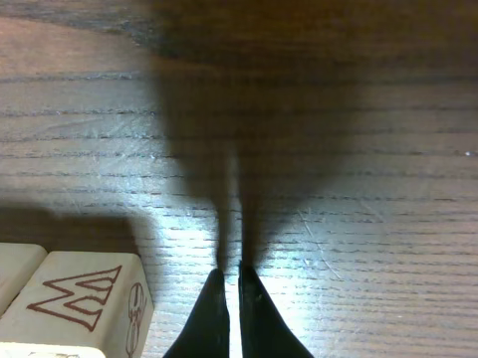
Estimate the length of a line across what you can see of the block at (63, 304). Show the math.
Actual size ≈ 4.0 cm
Edge pixels: (12, 304), (151, 304)
Apparent size = 151 − 12 = 139 px
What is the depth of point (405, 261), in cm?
9.0
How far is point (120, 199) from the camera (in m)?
0.088
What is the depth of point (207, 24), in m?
0.063
